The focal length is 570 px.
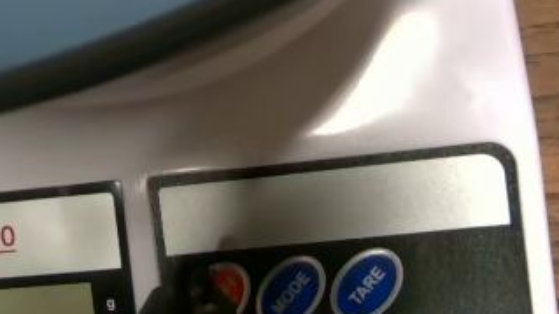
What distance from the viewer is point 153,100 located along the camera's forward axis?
4.29 inches

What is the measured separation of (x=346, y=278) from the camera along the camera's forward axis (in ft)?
0.368

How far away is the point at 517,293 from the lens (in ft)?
0.373

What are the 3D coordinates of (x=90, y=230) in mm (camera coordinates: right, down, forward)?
(-37, 15, 109)

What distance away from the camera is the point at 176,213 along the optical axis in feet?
0.361

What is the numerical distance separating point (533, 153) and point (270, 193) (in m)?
0.049

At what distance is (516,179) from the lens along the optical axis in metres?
0.113

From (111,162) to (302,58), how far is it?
42 millimetres

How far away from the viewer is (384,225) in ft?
0.367

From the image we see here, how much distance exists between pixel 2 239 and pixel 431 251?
83 millimetres

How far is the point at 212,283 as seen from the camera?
4.37 inches

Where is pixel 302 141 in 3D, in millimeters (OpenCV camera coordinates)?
(4, -3, 111)

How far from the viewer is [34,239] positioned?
109 mm

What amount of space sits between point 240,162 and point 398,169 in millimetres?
30

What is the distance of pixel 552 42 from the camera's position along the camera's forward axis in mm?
136

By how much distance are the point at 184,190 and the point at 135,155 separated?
0.46 inches

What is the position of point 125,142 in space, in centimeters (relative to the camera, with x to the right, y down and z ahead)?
(-3.0, -0.3, 10.9)

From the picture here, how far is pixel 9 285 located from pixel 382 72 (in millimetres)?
84
